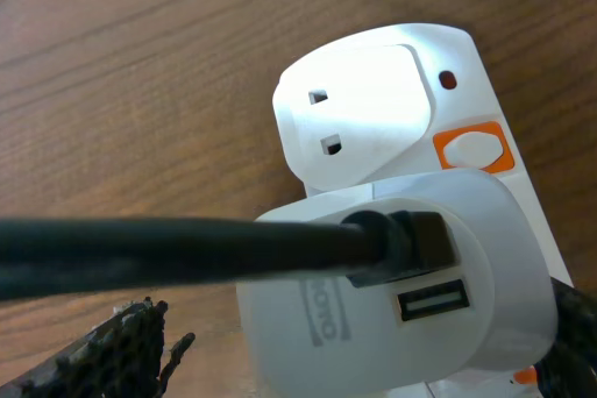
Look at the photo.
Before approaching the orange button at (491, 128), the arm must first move 5.0 centimetres to the right and 4.0 centimetres up.
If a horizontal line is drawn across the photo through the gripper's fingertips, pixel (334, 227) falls above it.
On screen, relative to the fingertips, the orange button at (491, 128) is higher.
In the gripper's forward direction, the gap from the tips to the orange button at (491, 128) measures 3.8 centimetres.
